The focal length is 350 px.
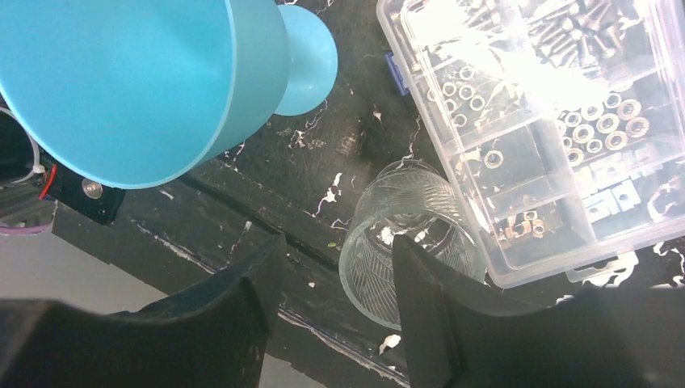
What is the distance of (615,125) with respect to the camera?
21.5 cm

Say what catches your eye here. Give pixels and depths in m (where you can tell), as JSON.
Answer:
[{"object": "blue cup", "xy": [138, 81], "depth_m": 0.145}, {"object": "table", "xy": [267, 195], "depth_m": 0.294}, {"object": "clear compartment box", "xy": [549, 121]}]

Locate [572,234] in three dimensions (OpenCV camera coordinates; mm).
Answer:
(147, 23, 222)

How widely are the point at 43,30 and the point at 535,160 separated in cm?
23.9

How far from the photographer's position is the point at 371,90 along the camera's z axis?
0.818ft

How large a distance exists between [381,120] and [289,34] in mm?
88

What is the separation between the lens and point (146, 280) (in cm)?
34.0

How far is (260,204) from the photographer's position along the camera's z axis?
11.75 inches

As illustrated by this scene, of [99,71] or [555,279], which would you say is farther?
[555,279]

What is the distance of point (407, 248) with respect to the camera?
4.97 inches

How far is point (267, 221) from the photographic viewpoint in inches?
11.94

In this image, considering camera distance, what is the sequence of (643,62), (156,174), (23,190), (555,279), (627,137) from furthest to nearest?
(23,190), (555,279), (627,137), (643,62), (156,174)

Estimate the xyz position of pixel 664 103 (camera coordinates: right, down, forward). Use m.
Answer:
(0.192, -0.056, 0.207)

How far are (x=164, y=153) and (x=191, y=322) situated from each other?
84 mm

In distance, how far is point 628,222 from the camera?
0.231 meters

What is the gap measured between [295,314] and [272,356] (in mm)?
57

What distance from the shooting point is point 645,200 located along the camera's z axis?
23.3cm

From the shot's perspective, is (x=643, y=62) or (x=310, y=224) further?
(x=310, y=224)
